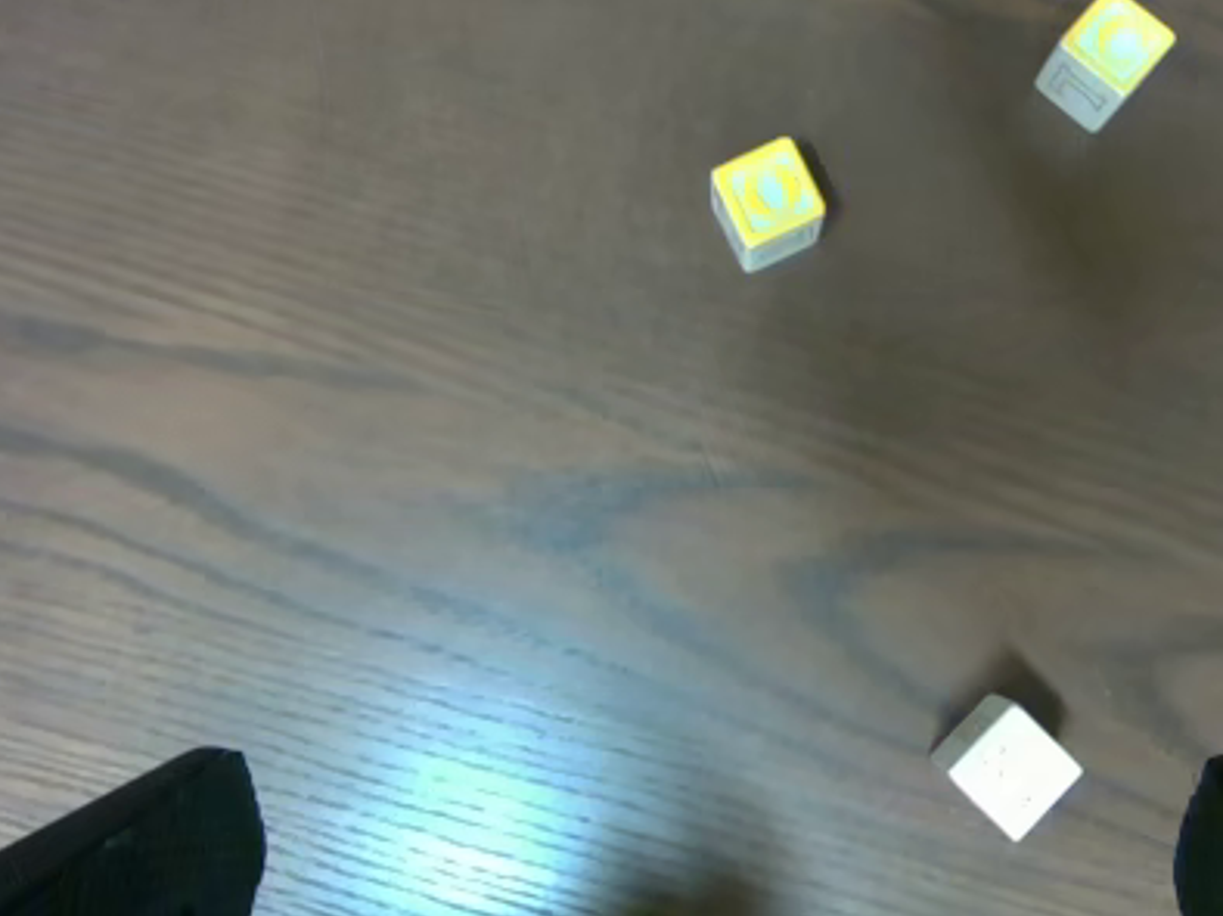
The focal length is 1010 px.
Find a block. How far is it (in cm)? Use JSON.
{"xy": [1001, 759], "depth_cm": 31.0}
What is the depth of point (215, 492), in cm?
35.2
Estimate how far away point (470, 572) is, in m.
0.347
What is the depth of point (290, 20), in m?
0.375
